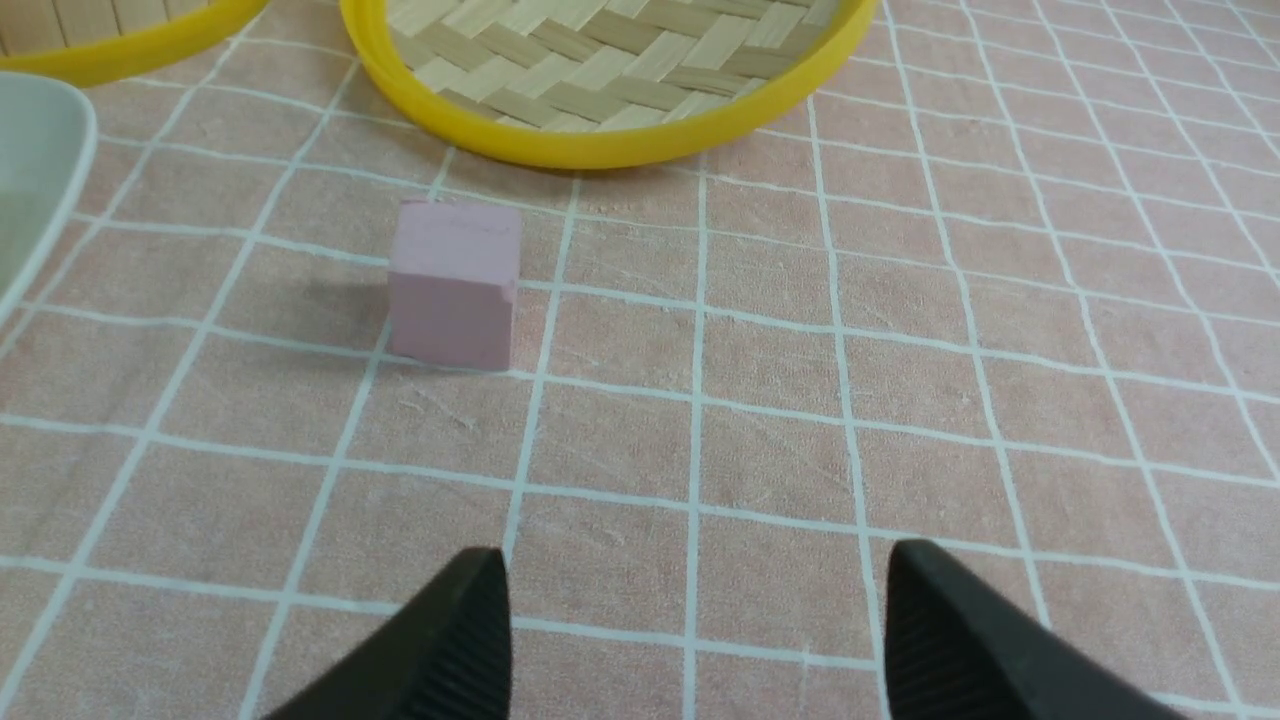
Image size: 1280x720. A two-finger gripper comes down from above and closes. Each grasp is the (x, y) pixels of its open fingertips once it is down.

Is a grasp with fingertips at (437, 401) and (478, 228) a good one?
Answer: Yes

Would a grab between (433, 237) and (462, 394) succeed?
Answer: Yes

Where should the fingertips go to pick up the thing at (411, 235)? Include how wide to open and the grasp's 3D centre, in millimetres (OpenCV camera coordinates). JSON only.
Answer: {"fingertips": [[361, 298], [554, 316]], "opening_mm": 58, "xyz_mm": [-61, -21, 276]}

